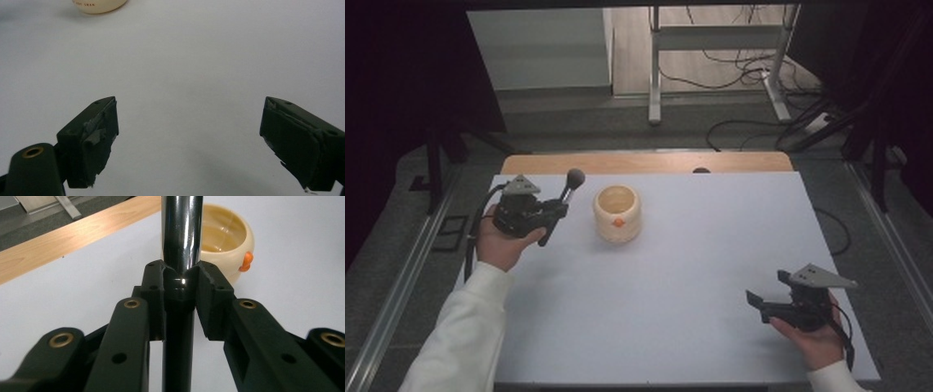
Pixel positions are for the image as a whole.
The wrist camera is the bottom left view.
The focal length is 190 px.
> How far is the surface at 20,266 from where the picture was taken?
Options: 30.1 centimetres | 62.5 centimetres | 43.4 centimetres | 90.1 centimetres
30.1 centimetres
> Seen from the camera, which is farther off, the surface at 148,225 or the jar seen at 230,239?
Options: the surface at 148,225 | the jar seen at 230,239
the surface at 148,225
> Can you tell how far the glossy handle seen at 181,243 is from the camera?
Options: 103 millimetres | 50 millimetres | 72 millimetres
103 millimetres
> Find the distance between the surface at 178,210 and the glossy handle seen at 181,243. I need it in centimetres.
1.7 centimetres
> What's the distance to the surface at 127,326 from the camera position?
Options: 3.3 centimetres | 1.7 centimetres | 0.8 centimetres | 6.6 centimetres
6.6 centimetres
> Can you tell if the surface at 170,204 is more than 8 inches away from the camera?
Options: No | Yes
No
